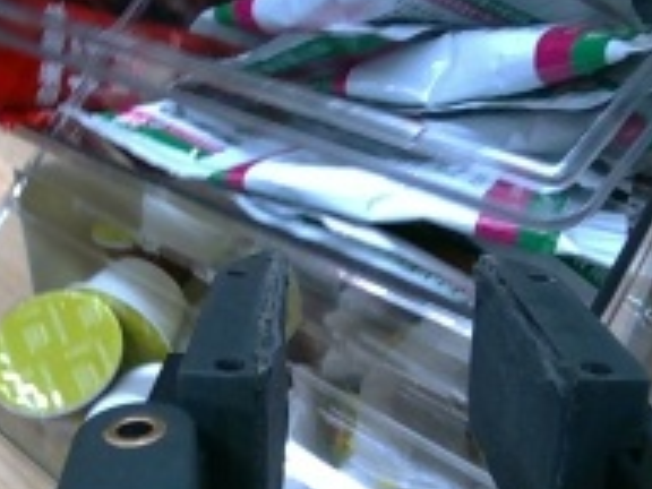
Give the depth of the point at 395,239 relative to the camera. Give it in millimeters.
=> ~133 mm
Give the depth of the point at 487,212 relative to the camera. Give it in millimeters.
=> ~129 mm
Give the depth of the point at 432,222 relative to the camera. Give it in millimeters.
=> ~130 mm
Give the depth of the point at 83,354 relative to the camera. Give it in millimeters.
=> ~277 mm
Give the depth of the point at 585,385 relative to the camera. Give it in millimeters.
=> ~72 mm
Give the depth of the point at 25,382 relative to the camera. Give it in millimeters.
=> ~270 mm
